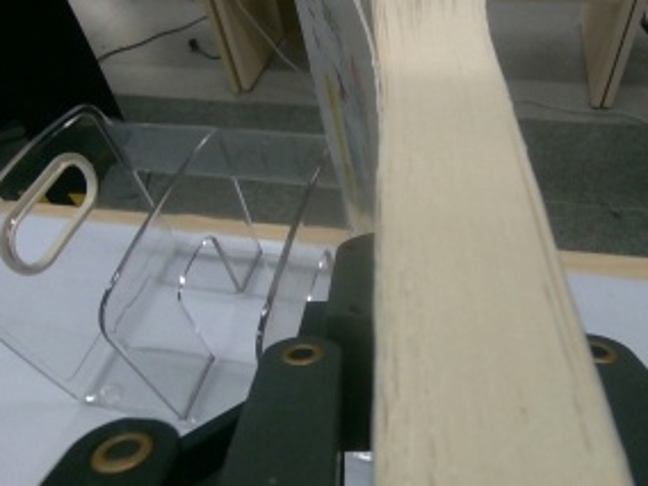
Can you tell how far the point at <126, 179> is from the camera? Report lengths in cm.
36.6cm

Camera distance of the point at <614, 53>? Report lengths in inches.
52.5in

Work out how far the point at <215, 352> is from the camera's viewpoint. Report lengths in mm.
357mm

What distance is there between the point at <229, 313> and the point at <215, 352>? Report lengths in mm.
32mm

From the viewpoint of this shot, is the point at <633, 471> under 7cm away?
yes

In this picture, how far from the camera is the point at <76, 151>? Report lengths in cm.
32.2cm

